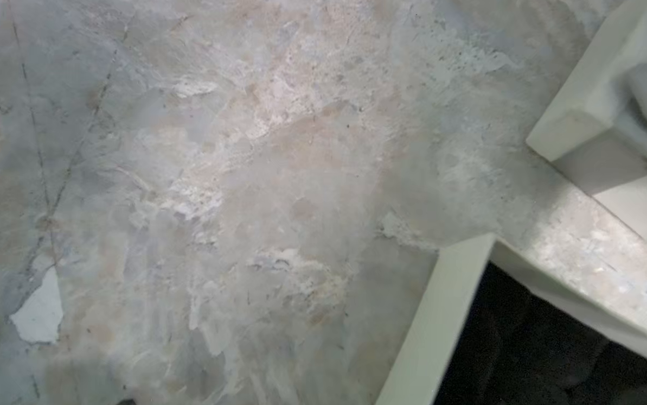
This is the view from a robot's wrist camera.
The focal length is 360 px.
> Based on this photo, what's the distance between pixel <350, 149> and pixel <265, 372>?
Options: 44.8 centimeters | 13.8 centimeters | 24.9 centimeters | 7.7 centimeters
7.7 centimeters
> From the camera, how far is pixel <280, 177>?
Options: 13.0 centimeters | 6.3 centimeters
13.0 centimeters
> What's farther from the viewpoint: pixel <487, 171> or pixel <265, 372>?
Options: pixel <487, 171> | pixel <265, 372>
pixel <487, 171>
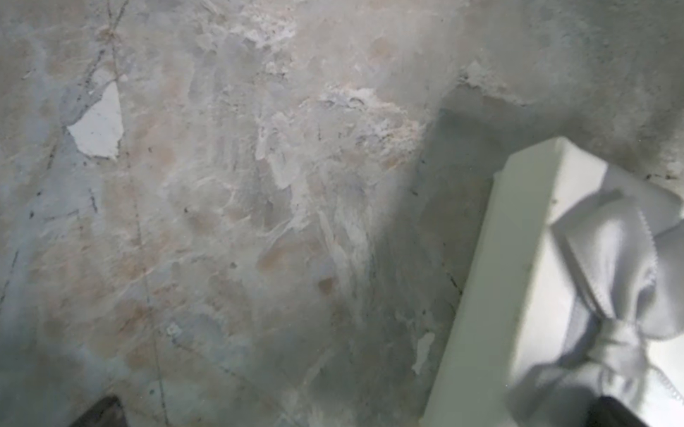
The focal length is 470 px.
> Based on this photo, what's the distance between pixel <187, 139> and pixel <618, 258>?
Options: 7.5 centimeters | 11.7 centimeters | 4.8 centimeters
11.7 centimeters
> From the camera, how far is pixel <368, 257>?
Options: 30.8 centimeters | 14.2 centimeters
14.2 centimeters
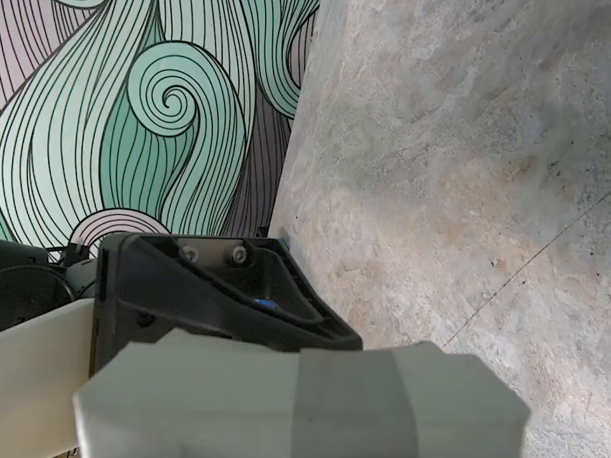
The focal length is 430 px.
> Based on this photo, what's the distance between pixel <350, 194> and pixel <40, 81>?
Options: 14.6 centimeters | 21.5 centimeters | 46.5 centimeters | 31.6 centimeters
46.5 centimeters
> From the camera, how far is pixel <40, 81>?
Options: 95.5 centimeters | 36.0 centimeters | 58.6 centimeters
58.6 centimeters
